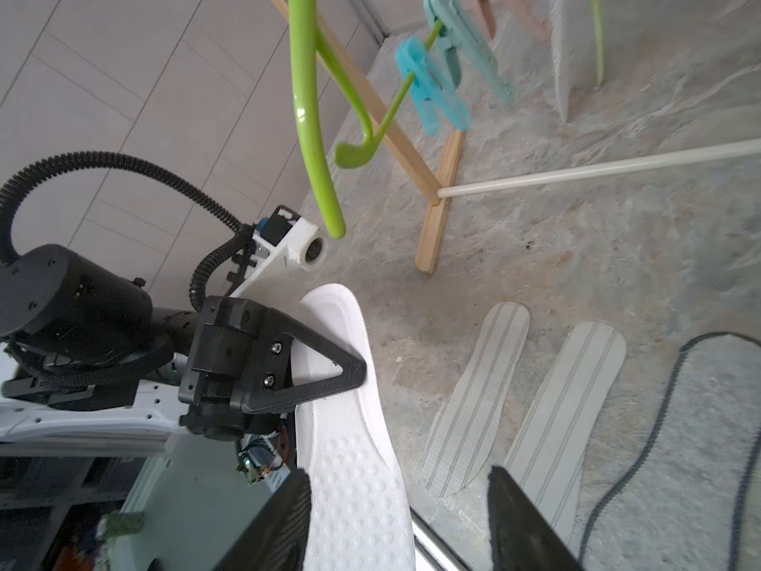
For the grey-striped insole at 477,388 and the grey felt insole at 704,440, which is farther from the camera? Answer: The grey-striped insole is the more distant one.
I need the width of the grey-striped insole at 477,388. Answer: Close to 2.3 in.
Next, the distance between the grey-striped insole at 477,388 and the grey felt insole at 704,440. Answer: Best guess: 7.6 in.
